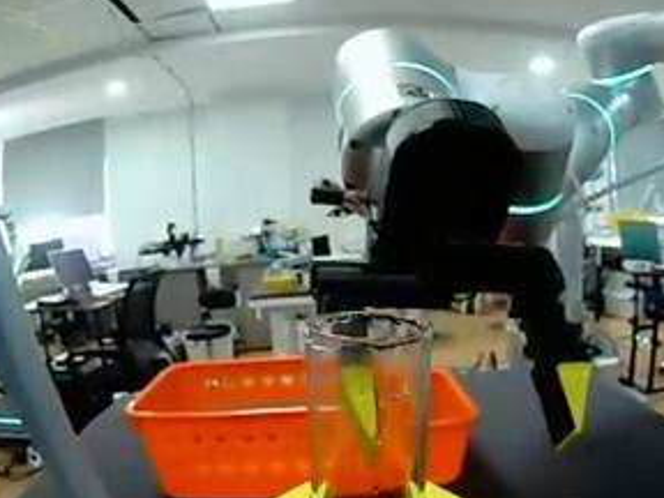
Input: please estimate depth for the surface at column 146, row 296
Tell me briefly.
Output: Depth: 2.32 m.
Input: please estimate depth for the surface at column 517, row 1
Tell me briefly.
Output: Depth: 3.22 m.
Input: please estimate depth for the test tube at column 365, row 411
Tell me briefly.
Output: Depth: 0.09 m.
Input: please estimate depth for the surface at column 171, row 137
Tell me briefly.
Output: Depth: 5.21 m.
Input: please estimate depth for the surface at column 494, row 35
Tell me briefly.
Output: Depth: 3.69 m.
Input: please estimate depth for the surface at column 466, row 310
Tell me briefly.
Output: Depth: 4.89 m.
Input: Give me the depth of the surface at column 280, row 14. Tell me briefly.
Output: That's 3.48 m.
